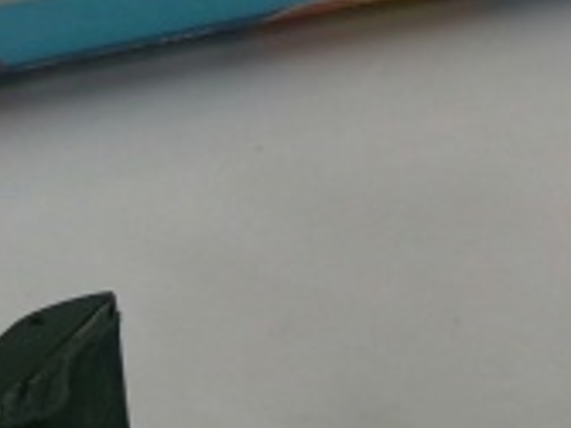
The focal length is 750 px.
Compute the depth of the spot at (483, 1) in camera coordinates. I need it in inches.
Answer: About 8.4 in.
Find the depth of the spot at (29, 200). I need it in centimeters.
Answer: Depth: 17.4 cm.
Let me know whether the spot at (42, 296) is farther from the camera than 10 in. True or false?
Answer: false
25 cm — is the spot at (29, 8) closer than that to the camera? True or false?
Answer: true
